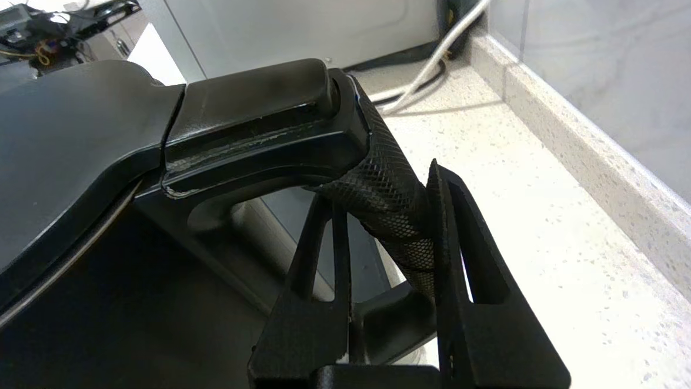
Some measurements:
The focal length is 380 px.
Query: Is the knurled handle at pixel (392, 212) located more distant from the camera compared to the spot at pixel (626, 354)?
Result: No.
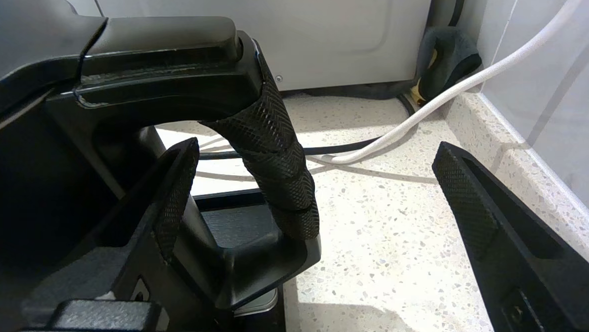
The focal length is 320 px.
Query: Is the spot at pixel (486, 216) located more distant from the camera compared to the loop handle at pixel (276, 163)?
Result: No.
